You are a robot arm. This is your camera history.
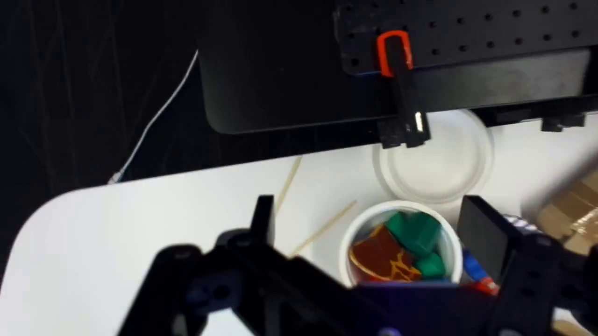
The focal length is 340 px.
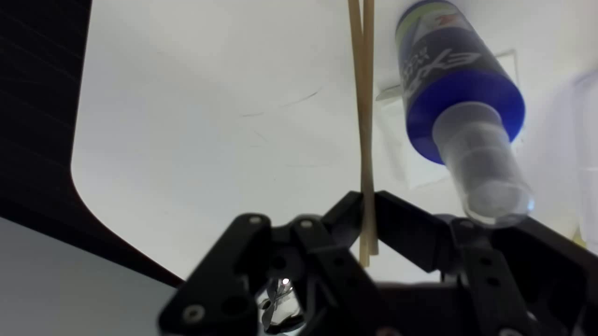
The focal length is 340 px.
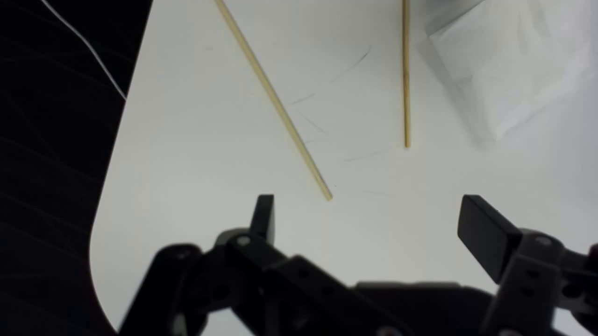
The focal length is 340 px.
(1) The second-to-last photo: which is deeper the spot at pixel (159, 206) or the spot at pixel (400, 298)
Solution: Probably the spot at pixel (159, 206).
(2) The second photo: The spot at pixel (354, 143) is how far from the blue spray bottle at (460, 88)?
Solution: It's about 19.4 cm.
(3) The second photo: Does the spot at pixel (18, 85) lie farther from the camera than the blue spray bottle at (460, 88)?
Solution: Yes.
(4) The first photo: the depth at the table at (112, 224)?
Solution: The depth is 51.0 cm.
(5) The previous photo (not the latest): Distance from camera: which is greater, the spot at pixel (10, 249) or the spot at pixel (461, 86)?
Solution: Probably the spot at pixel (10, 249).
